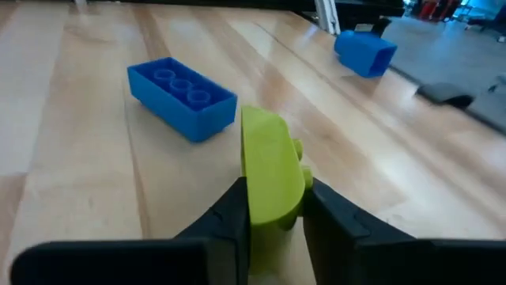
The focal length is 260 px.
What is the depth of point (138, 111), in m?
0.16
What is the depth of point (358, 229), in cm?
6.2
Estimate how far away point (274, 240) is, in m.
0.09
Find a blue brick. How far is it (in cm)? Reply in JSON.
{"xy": [199, 115], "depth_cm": 13.5}
